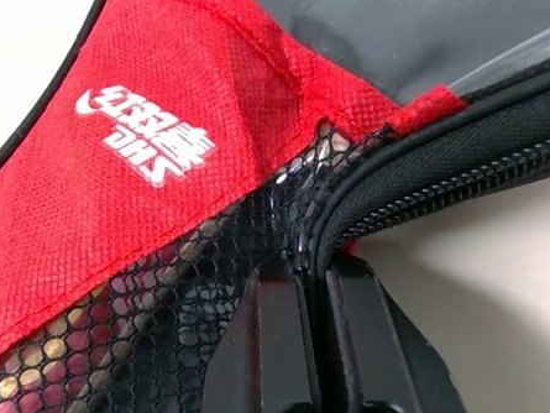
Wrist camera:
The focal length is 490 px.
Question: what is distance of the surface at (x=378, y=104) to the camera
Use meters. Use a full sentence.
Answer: The surface at (x=378, y=104) has a depth from the camera of 0.095 meters.

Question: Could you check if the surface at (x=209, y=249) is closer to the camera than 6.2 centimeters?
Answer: No.

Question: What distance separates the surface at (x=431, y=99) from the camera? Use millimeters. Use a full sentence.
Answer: The estimated depth of the surface at (x=431, y=99) from the camera is 82 millimeters.

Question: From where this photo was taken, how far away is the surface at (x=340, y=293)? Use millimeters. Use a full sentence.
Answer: The estimated depth of the surface at (x=340, y=293) from the camera is 75 millimeters.

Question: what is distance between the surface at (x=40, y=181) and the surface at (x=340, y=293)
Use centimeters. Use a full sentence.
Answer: The vector from the surface at (x=40, y=181) to the surface at (x=340, y=293) has a length of 7.4 centimeters.

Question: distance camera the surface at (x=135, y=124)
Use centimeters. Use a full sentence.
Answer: In camera coordinates, the surface at (x=135, y=124) has a depth of 10.7 centimeters.

